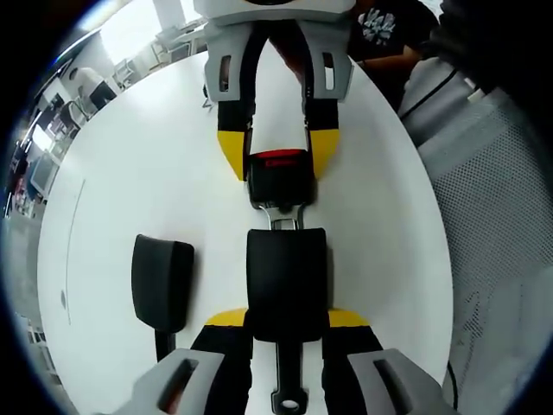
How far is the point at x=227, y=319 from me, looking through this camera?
3.3 in

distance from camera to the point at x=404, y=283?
4.9 in

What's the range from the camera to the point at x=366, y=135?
6.8 in

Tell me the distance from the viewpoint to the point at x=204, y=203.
6.1 in

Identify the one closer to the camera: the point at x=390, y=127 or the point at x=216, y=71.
The point at x=216, y=71

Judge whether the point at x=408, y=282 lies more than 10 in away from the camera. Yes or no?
No

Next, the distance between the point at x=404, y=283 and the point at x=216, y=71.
8.4 in

